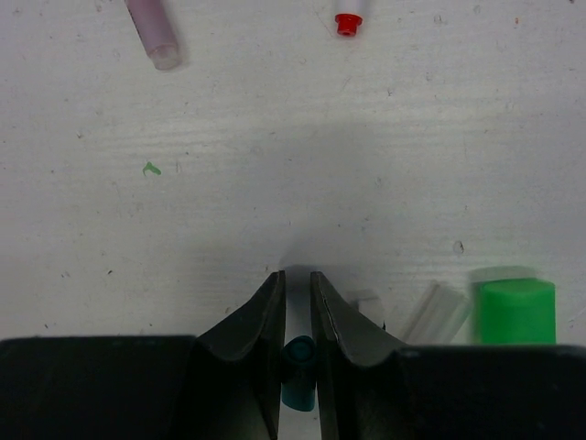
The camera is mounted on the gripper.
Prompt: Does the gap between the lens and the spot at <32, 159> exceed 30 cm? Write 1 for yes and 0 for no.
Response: 0

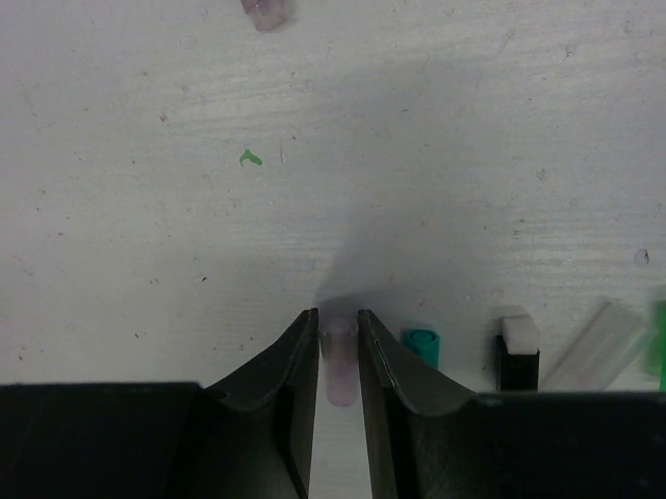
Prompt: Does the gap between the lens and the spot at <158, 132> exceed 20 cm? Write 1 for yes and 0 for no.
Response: 0

